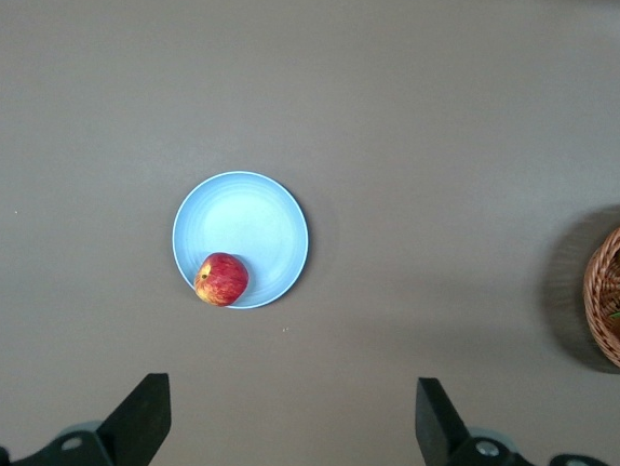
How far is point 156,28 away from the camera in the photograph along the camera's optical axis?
2.070 feet

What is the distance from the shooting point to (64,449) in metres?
0.102

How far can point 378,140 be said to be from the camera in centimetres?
61.2

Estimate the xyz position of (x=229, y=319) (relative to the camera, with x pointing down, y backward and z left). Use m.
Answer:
(0.132, -0.638, 0.122)

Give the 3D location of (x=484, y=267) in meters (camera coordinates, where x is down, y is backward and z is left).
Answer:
(0.051, -0.606, -0.256)

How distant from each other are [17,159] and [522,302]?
0.794m

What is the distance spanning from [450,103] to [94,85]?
1.743ft

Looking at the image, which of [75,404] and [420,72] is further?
[75,404]

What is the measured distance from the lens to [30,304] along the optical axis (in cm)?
66.1

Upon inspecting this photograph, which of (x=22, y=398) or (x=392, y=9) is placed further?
(x=22, y=398)

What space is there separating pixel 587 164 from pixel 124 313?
0.723m

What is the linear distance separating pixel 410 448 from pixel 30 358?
612 millimetres

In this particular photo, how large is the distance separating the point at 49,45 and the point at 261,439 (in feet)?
2.237

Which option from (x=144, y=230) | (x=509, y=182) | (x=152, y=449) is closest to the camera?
(x=152, y=449)

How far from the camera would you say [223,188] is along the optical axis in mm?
620

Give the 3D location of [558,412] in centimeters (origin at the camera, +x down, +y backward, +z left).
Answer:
(26.7, -60.4, -37.1)

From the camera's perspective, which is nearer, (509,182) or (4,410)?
(509,182)

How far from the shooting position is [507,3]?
59.3 cm

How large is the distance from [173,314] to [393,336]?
33.8 centimetres

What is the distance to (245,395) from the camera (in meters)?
0.640

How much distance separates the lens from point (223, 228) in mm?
626

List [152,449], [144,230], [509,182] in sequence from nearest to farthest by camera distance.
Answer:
[152,449] → [509,182] → [144,230]

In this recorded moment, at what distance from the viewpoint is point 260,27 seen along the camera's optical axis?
0.619 m
